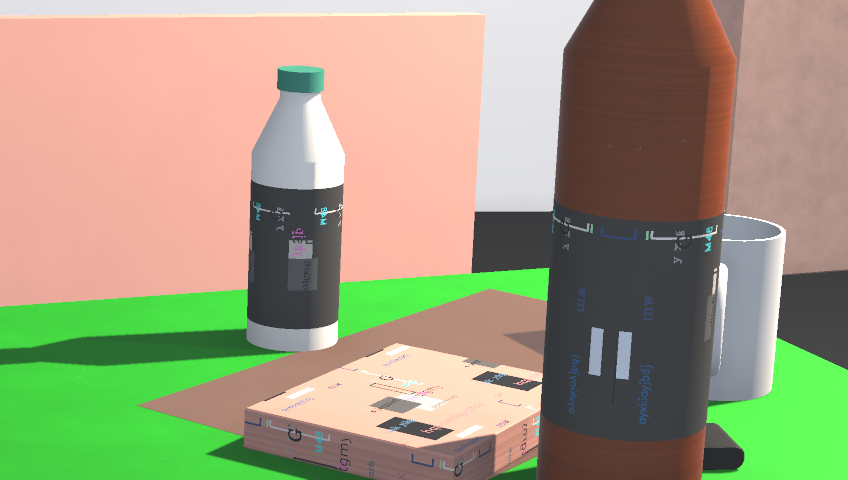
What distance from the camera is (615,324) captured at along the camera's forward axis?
0.990 metres

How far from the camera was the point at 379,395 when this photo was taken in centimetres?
111.1

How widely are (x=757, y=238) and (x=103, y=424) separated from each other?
430mm

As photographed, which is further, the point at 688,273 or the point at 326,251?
the point at 326,251

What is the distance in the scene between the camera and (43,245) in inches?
63.84

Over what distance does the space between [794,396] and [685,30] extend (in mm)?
345

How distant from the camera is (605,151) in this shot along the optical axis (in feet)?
3.197

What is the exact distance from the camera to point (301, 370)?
48.39 inches

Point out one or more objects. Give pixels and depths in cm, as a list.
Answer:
- box (404, 417): 107.4 cm

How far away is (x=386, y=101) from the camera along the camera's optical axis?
5.666ft

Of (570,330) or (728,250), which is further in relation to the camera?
(728,250)

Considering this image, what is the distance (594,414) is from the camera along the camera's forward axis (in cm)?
100.3

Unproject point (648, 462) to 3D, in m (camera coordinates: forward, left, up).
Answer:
(1.006, -0.115, -0.114)

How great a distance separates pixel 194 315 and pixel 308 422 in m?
0.303

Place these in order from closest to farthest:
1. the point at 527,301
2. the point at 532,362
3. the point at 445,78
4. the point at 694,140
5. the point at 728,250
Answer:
the point at 694,140, the point at 728,250, the point at 532,362, the point at 527,301, the point at 445,78

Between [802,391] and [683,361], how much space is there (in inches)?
10.34

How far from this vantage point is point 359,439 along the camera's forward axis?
1043 mm

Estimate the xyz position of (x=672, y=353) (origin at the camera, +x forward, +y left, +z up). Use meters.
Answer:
(0.995, -0.126, -0.057)
